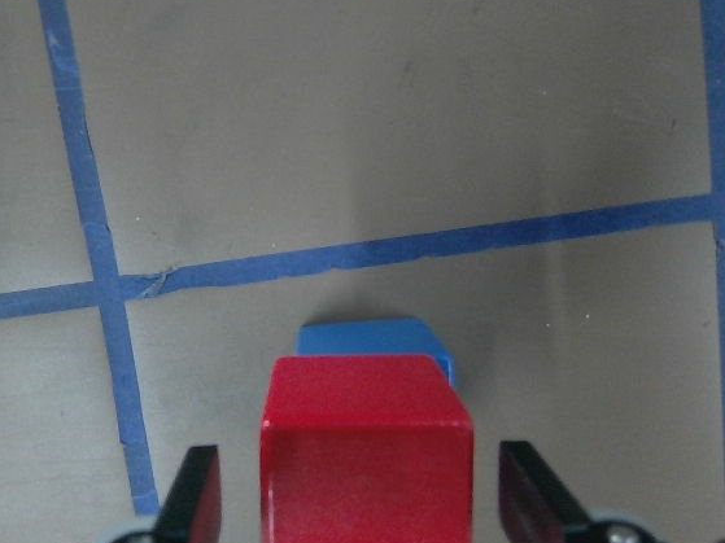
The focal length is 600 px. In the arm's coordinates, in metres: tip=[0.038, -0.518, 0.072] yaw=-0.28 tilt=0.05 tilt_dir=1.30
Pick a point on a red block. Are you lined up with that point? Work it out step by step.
Red block: pixel (366, 459)
Where the gripper would land: (357, 468)
Offset right in the image ~ 0.000 m
Offset up in the image ~ 0.010 m
Image right, in the arm's axes = (cos(yaw), sin(yaw)) = (cos(-0.28), sin(-0.28)) = (0.961, -0.276)
Image up, in the arm's axes = (-sin(yaw), cos(yaw)) = (0.276, 0.961)
Move = offset right * image right + offset up * image up = 0.000 * (0.961, -0.276) + 0.010 * (0.276, 0.961) = (0.003, 0.010) m
Target = tip + move = (0.038, -0.518) + (0.003, 0.010) = (0.041, -0.508) m
Distance to move = sqrt(0.003**2 + 0.010**2) = 0.010 m
Lined up (within 0.02 m)? 0.010 < 0.02, so yes
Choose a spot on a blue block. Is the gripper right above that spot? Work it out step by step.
Blue block: pixel (374, 336)
Where the gripper would land: (357, 468)
Offset right in the image ~ 0.010 m
Offset up in the image ~ 0.024 m
Image right, in the arm's axes = (cos(yaw), sin(yaw)) = (cos(-0.28), sin(-0.28)) = (0.961, -0.276)
Image up, in the arm's axes = (-sin(yaw), cos(yaw)) = (0.276, 0.961)
Move = offset right * image right + offset up * image up = 0.010 * (0.961, -0.276) + 0.024 * (0.276, 0.961) = (0.016, 0.020) m
Target = tip + move = (0.038, -0.518) + (0.016, 0.020) = (0.054, -0.498) m
Distance to move = sqrt(0.016**2 + 0.020**2) = 0.026 m
Lined up (within 0.02 m)? 0.026 >= 0.02, so no
